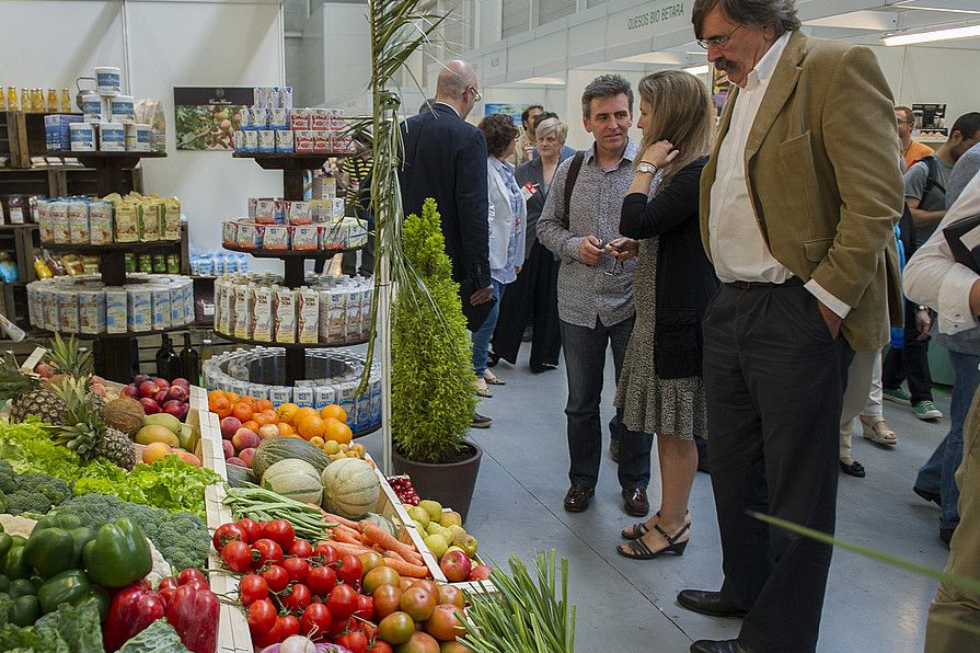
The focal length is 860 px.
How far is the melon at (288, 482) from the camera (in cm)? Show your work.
Edge pixels: (262, 474), (323, 494)
Actual size ≈ 22.7 cm
Size in pixels = √((323 − 262)² + (494 − 474)²) = 64 px
Depth = focal length × actual size ÷ size in pixels = 860 × 22.7 ÷ 64 = 305.0 cm
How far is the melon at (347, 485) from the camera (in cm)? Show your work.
Edge pixels: (351, 457), (351, 519)
Actual size ≈ 22.6 cm
Size in pixels = 519 − 457 = 62 px
Depth = focal length × actual size ÷ size in pixels = 860 × 22.6 ÷ 62 = 313.5 cm
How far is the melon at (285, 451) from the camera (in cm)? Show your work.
Edge pixels: (251, 467), (329, 456)
Actual size ≈ 30.0 cm
Size in pixels = √((329 − 251)² + (467 − 456)²) = 79 px
Depth = focal length × actual size ÷ size in pixels = 860 × 30.0 ÷ 79 = 326.6 cm
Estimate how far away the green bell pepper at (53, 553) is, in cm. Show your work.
Edge pixels: (23, 555), (77, 555)
Actual size ≈ 10.6 cm
Size in pixels = 77 − 23 = 54 px
Depth = focal length × actual size ÷ size in pixels = 860 × 10.6 ÷ 54 = 168.8 cm
